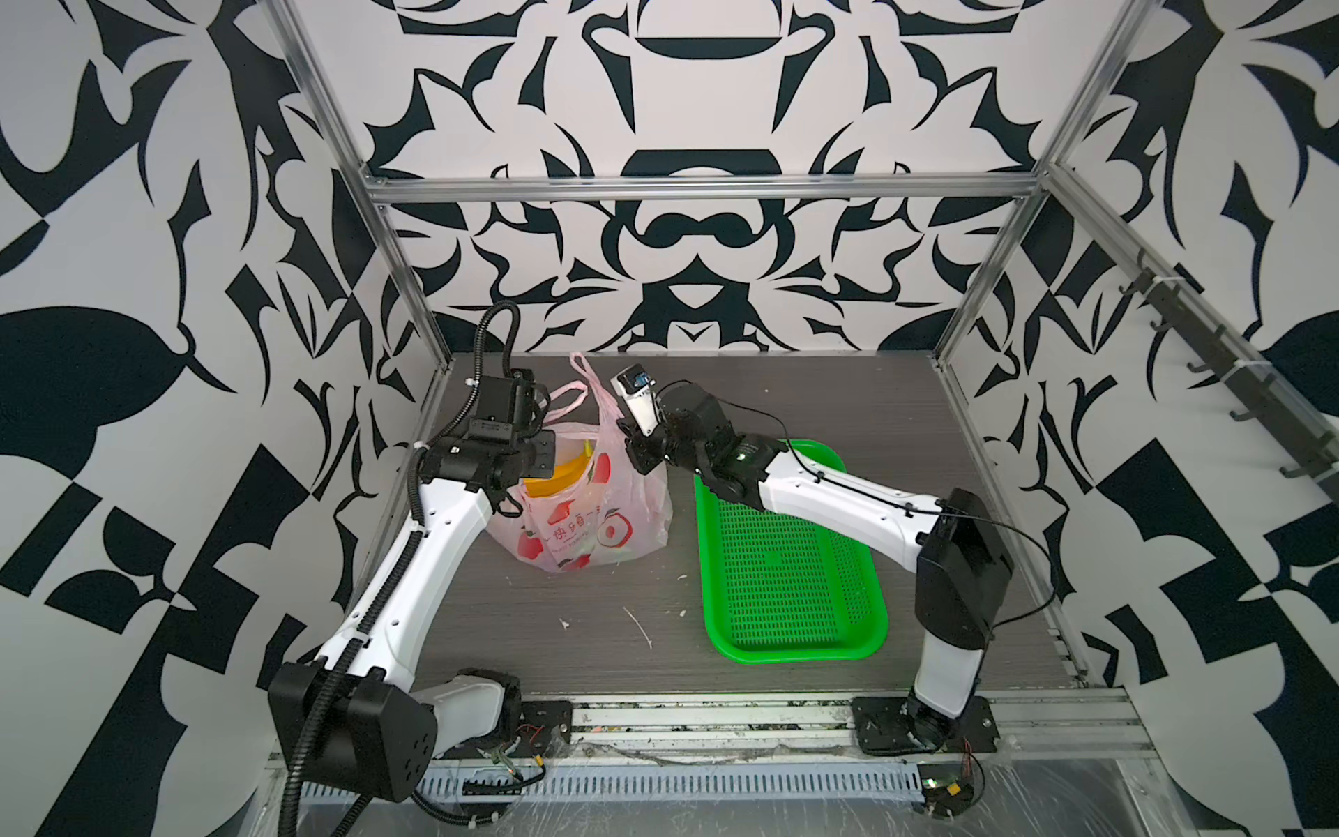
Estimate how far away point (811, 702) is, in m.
0.79
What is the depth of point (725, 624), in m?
0.85
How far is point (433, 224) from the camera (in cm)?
102.9
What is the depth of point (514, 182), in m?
0.97
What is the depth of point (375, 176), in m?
0.94
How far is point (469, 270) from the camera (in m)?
1.11
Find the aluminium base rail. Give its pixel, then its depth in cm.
(655, 728), 76.6 cm
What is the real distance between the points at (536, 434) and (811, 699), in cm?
56.4
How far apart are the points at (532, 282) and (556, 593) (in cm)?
64.6
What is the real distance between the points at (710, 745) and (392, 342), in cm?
95.3
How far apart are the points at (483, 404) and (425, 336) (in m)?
0.72
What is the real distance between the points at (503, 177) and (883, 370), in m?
0.91
